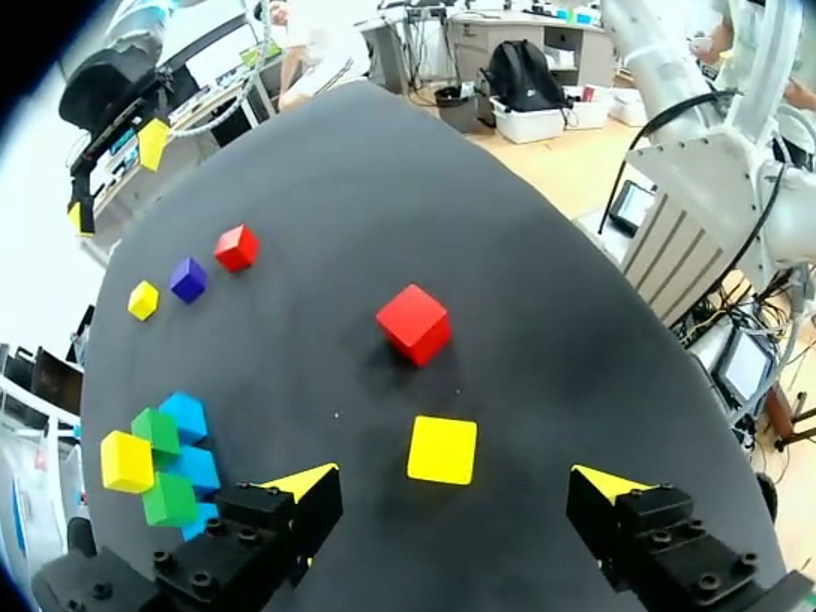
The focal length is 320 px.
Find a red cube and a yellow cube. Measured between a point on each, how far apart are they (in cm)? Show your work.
Red cube: pixel (416, 324), depth: about 17.1 cm
Yellow cube: pixel (443, 441), depth: about 14.6 cm
Offset in the image plane: about 5.9 cm
Depth offset = 17.1 - 14.6 = 2.5 cm
Total distance = sqrt(offset in the image plane^2 + depth offset^2) = sqrt(5.9^2 + 2.5^2) = 6.4 cm
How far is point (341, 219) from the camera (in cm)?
25.6
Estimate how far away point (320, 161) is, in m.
0.31
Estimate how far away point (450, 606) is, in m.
0.14
